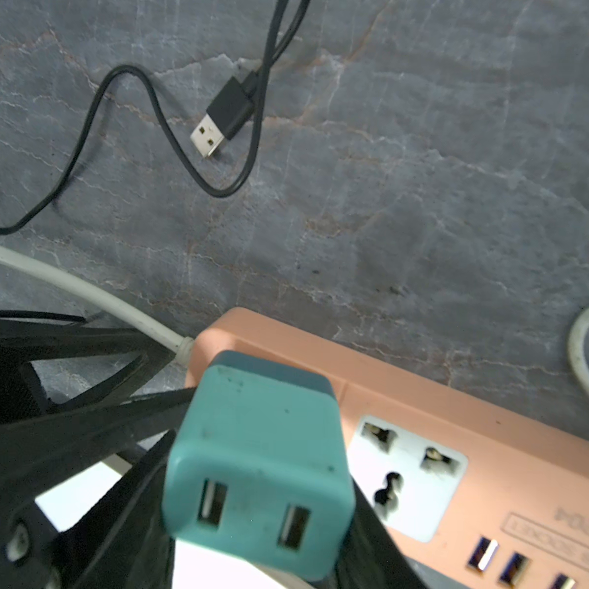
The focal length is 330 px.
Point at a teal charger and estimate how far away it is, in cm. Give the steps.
Pixel: (258, 497)
Endpoints: (177, 434), (353, 490)
Size in the image = √((353 - 177)² + (490 - 434)²) = 185 px
Real size ≈ 4.0 cm
Distance = focal length · real size / size in the image = 330 · 4.0 / 185 = 7.1 cm
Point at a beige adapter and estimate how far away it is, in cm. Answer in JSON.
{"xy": [513, 506], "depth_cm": 10.1}
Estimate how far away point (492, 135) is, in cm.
11.2
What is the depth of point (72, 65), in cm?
15.4
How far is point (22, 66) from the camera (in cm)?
16.3
